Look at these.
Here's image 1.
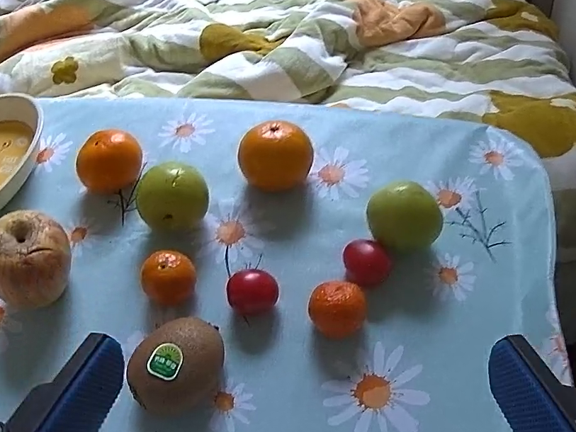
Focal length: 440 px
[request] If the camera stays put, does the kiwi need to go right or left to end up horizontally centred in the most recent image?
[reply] Right.
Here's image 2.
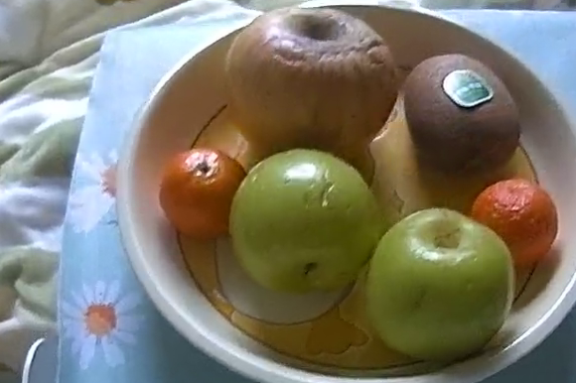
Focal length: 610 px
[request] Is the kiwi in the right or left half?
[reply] Right.
